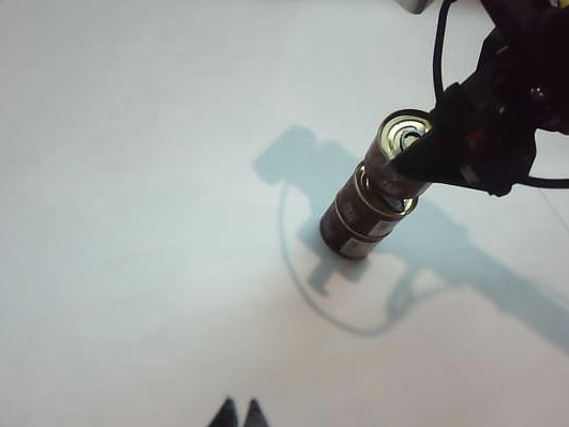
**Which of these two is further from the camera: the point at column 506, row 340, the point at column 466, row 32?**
The point at column 466, row 32.

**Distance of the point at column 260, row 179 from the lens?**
About 426 mm.

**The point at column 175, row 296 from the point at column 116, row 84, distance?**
About 209 mm.

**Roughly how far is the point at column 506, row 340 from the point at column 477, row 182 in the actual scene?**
About 228 mm.

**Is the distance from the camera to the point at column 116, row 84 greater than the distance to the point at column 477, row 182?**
Yes.

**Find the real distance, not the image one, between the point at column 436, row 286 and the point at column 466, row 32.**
About 451 mm.

